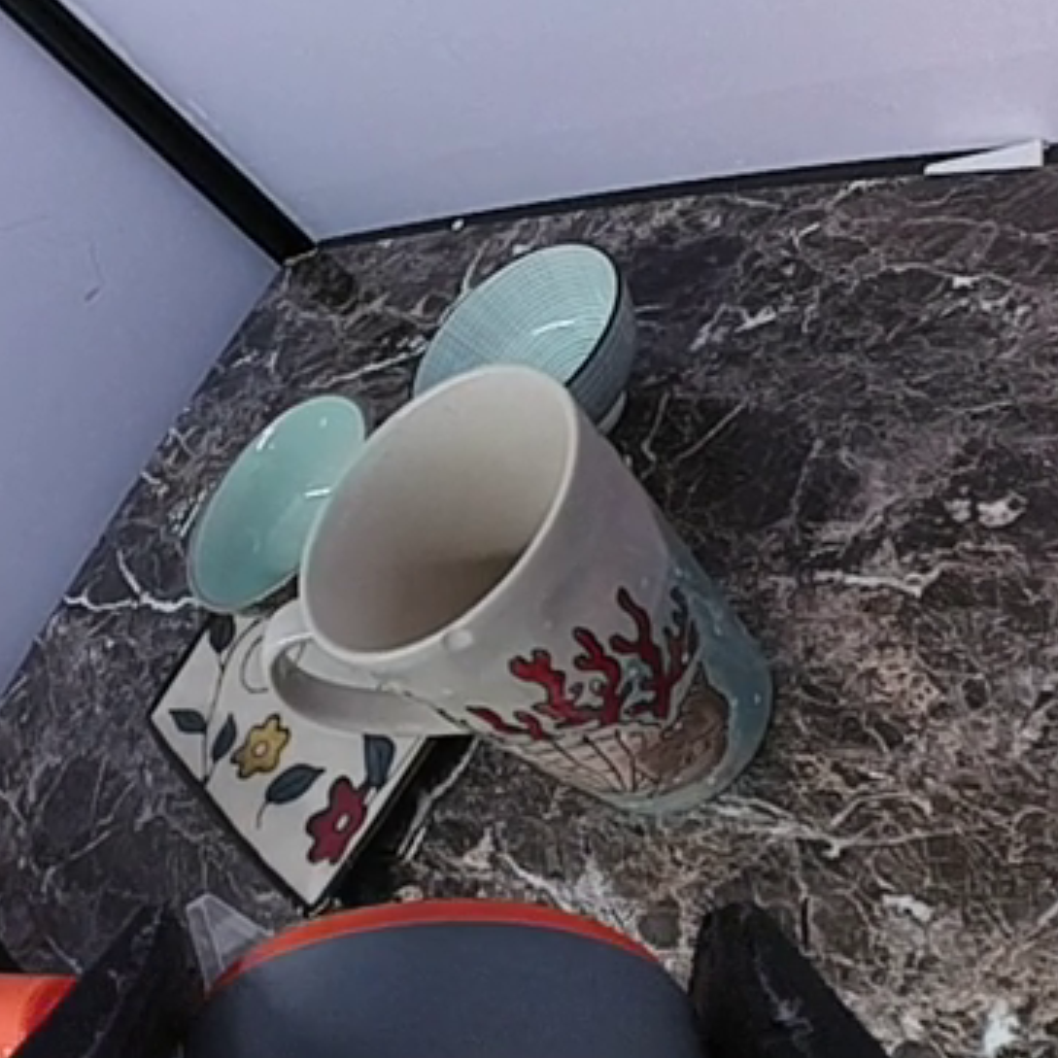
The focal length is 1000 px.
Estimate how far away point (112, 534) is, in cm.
75.8
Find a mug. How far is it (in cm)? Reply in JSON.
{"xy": [450, 566], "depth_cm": 31.2}
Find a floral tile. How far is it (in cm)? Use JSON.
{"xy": [292, 785], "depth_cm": 42.7}
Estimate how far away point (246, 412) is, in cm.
72.3
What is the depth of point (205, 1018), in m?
0.08
